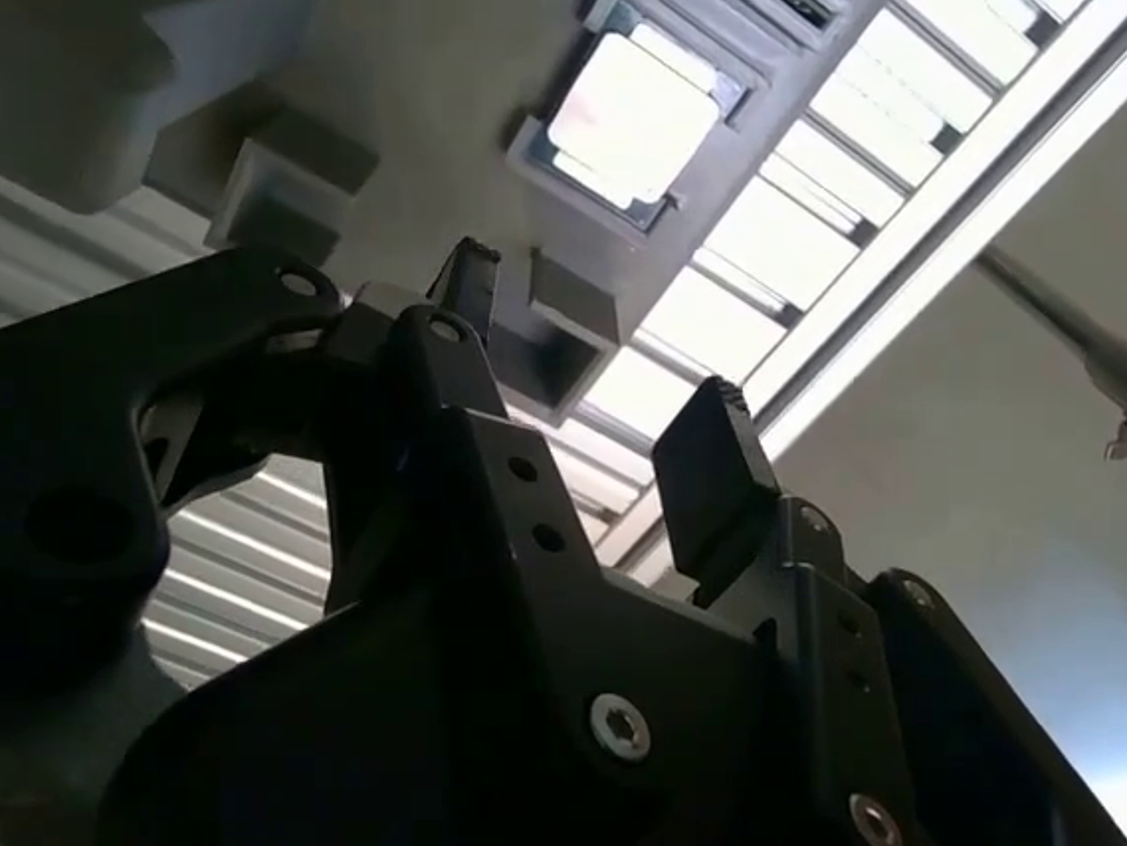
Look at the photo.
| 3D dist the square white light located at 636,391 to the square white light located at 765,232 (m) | 0.080 |
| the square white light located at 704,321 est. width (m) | 0.029 |
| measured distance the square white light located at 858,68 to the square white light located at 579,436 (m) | 0.170 |
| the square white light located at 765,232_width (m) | 0.028 |
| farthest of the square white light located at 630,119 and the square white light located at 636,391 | square white light located at 636,391 |
